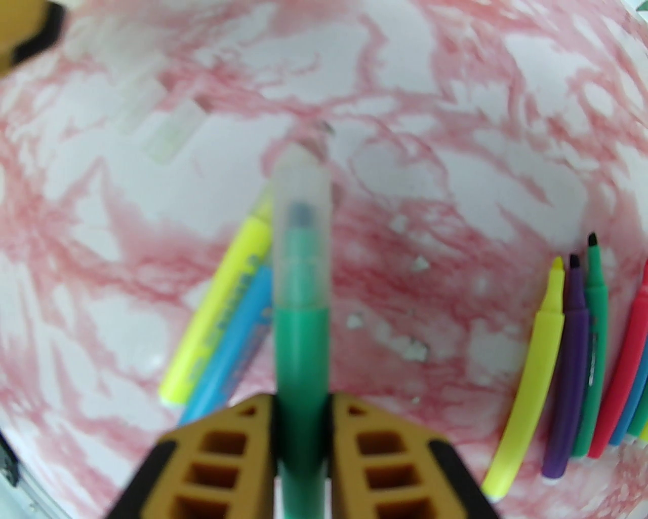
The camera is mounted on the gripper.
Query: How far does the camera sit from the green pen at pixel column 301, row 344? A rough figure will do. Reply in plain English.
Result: The camera's distance to the green pen at pixel column 301, row 344 comes out to 80 mm.
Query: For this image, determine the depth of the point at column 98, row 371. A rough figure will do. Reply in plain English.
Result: From where the picture was taken, the point at column 98, row 371 is about 156 mm away.
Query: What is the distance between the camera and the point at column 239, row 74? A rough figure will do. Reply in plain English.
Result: The estimated depth of the point at column 239, row 74 from the camera is 162 mm.
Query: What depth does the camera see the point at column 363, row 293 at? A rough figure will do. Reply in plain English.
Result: The depth at the point at column 363, row 293 is 139 mm.
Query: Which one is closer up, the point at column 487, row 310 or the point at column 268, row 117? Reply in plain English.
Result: Comparing how far the point at column 487, row 310 and the point at column 268, row 117 are from the camera, the nearer is the point at column 487, row 310.
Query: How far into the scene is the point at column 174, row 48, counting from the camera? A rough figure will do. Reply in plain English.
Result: The estimated depth of the point at column 174, row 48 from the camera is 174 mm.
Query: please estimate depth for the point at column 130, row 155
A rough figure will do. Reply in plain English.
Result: Along the camera's viewing axis, the point at column 130, row 155 is 167 mm out.
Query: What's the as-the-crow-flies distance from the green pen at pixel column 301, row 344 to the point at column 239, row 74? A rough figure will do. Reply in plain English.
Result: Going straight from the green pen at pixel column 301, row 344 to the point at column 239, row 74 covers 146 mm.
